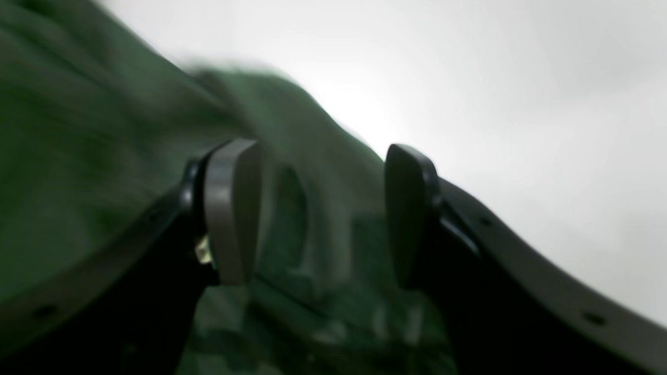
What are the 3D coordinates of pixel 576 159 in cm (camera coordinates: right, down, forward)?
(10.4, -1.2, 14.8)

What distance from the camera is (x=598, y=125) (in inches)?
5.79

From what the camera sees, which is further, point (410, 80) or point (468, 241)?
point (410, 80)

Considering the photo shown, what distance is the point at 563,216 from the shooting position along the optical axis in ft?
0.491

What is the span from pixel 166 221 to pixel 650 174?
7.33 inches

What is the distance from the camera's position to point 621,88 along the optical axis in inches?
5.72

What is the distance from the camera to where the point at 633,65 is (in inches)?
5.69

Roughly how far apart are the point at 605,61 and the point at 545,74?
24 millimetres

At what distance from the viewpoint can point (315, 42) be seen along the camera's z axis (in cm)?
15.8

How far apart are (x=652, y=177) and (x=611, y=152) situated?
2.0 cm

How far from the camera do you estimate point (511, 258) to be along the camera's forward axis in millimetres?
66

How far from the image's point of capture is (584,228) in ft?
0.488

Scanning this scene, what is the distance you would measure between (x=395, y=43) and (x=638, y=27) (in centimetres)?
9.9

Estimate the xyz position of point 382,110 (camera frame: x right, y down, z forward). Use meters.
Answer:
(0.022, -0.035, 0.156)

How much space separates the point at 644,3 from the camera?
14.3cm

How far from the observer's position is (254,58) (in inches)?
6.30

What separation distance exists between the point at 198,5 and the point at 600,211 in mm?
206

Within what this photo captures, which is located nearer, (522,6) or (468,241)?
(468,241)

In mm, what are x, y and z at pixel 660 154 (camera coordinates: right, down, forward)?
(137, -14, 145)

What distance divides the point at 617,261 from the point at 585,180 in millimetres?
38
